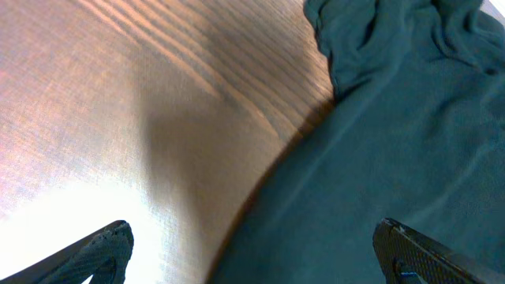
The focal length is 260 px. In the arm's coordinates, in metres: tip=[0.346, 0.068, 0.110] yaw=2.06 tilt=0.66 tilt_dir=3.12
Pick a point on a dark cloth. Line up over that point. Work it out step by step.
Dark cloth: at (400, 158)
Where the gripper would land: (199, 198)
Offset right in the picture ≈ 0.220 m
Offset up in the picture ≈ 0.038 m
Picture right, in the arm's axes = (cos(yaw), sin(yaw)) = (cos(2.06), sin(2.06)) = (-0.470, 0.883)
Picture up, in the arm's axes = (-sin(yaw), cos(yaw)) = (-0.883, -0.470)
Move = offset right · picture right + offset up · picture up = 0.220 · (-0.470, 0.883) + 0.038 · (-0.883, -0.470) = (-0.137, 0.176) m
Goal = tip + move = (0.346, 0.068) + (-0.137, 0.176) = (0.209, 0.244) m
Length of the move = √((-0.137)² + 0.176²) = 0.223 m
Lined up to begin with (within 0.02 m)? 0.223 ≥ 0.02, so no
